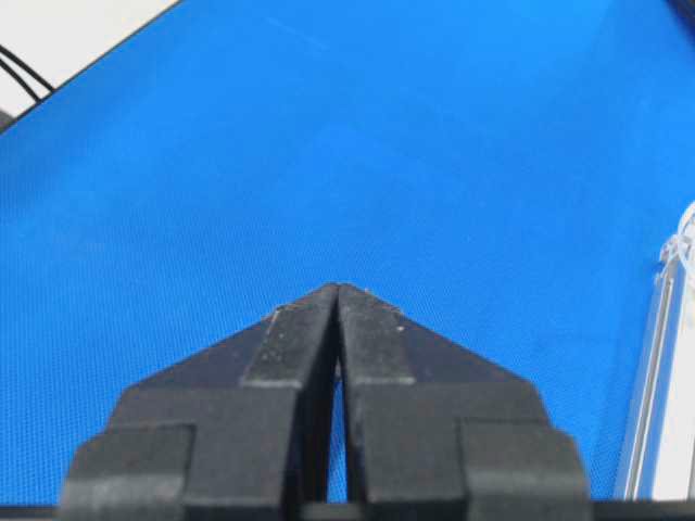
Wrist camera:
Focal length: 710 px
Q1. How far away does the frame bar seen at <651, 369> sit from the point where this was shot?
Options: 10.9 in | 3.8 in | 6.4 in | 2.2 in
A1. 10.9 in

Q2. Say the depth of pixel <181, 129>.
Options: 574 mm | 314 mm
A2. 314 mm

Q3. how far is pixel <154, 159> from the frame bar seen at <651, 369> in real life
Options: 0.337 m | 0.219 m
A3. 0.219 m

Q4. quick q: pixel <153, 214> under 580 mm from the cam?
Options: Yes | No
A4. Yes

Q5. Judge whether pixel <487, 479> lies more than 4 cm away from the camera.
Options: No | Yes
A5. Yes

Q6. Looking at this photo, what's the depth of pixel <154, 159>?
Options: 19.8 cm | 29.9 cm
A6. 29.9 cm

